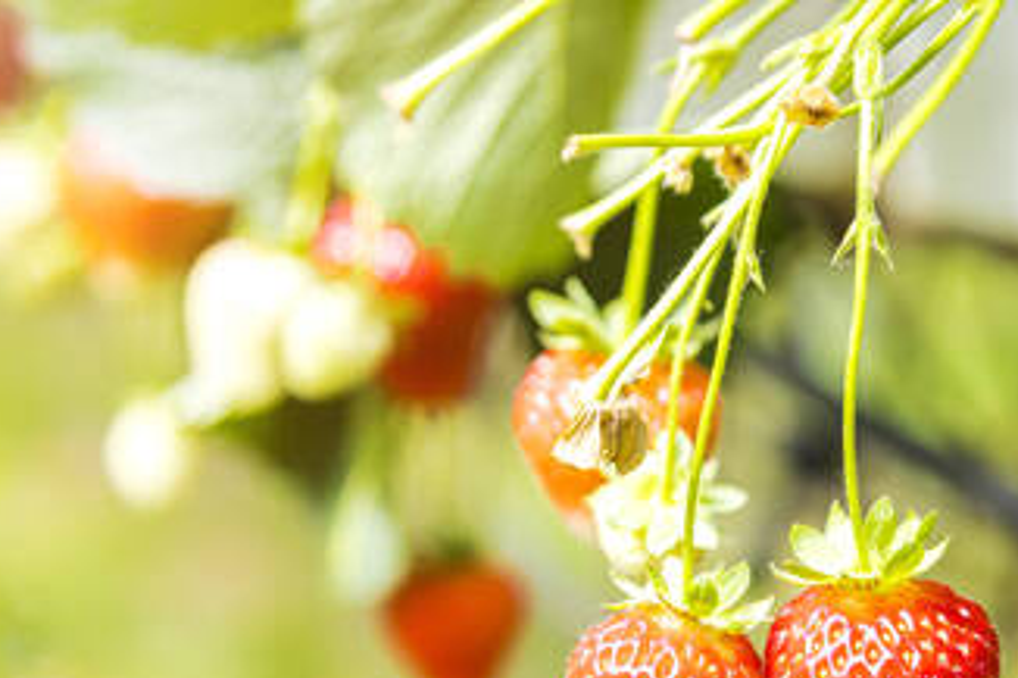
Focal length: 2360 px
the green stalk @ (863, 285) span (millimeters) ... 78
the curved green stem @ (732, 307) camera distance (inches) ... 14
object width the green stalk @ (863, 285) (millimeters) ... 2
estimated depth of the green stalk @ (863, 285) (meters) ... 0.34
